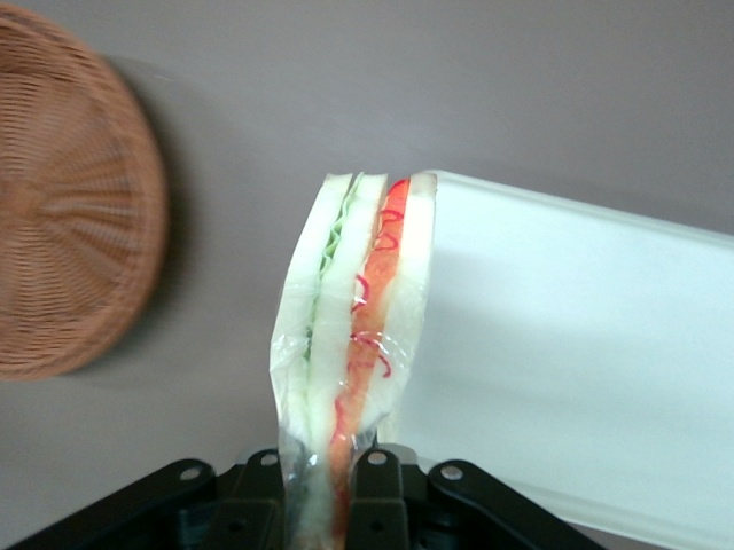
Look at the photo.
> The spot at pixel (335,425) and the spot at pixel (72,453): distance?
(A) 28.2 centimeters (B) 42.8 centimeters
B
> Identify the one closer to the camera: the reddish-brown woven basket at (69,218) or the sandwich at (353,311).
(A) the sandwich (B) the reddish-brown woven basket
A
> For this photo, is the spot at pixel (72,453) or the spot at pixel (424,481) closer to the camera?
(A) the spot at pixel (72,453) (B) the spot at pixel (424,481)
B
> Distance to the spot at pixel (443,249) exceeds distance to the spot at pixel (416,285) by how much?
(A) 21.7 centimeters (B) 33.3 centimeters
A
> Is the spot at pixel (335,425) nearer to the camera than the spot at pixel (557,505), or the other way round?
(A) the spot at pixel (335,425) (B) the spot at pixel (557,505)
A
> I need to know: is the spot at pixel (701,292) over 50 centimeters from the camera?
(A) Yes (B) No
B
